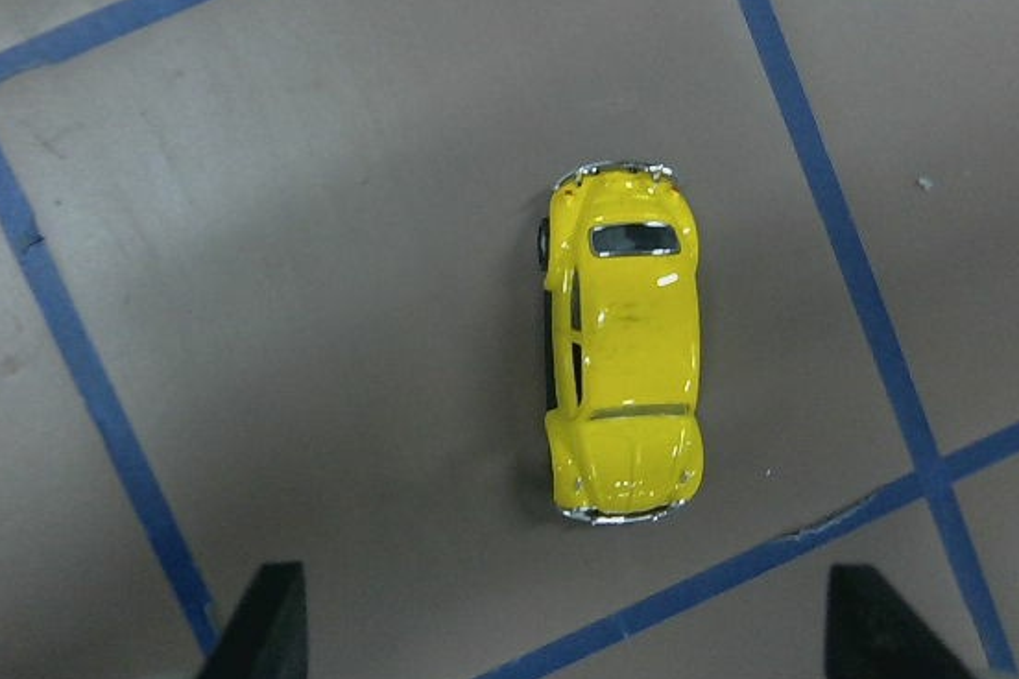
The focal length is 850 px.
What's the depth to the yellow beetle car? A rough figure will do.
9 inches
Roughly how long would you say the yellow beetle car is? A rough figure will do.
4 inches
